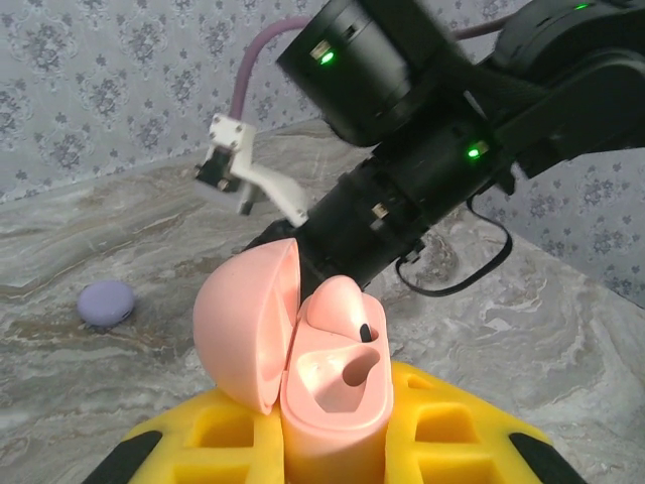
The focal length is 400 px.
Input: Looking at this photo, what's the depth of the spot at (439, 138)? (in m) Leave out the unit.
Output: 0.199
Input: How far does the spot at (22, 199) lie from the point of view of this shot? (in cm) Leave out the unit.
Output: 47.9
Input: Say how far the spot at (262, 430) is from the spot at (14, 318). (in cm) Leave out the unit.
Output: 41.4
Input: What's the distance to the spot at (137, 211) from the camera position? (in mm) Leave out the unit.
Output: 508
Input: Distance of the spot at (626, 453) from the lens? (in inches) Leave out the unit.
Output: 15.7
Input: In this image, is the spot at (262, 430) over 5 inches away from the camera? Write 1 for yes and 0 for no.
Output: 0
